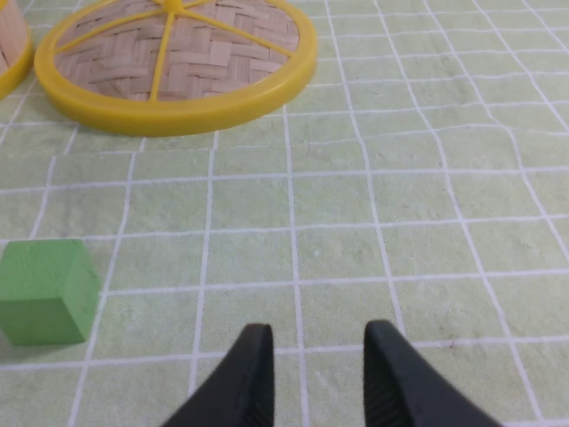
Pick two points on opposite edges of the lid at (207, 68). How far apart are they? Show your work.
Real span ≈ 20.1 cm
Endpoints: (35, 68), (315, 68)
Span in pixels = 315 - 35 = 280 px
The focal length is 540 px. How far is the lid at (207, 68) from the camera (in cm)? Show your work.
Depth = focal length * real span / span in pixels = 540 * 20.1 / 280 = 38.8 cm
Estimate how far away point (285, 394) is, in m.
0.22
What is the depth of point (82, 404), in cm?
22.2
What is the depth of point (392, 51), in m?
0.43
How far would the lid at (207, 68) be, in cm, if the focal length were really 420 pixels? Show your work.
Depth = focal length * real span / span in pixels = 420 * 20.1 / 280 = 30.1 cm
